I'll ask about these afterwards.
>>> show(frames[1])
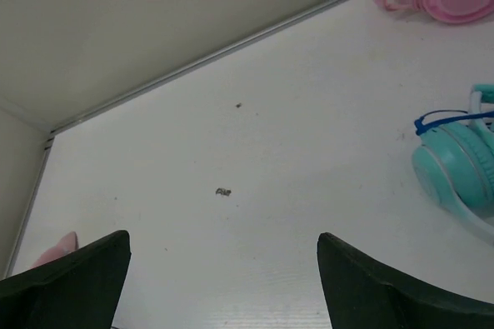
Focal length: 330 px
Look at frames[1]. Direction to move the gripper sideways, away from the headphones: left.
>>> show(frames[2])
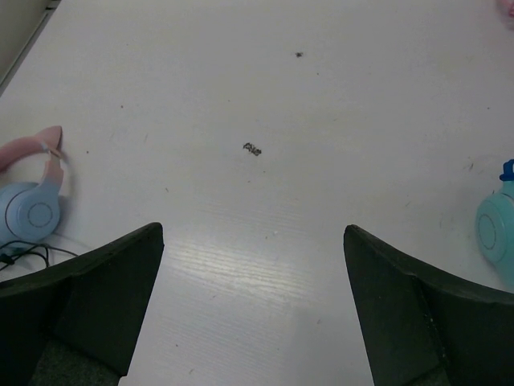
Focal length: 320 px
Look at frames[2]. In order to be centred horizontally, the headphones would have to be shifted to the right.
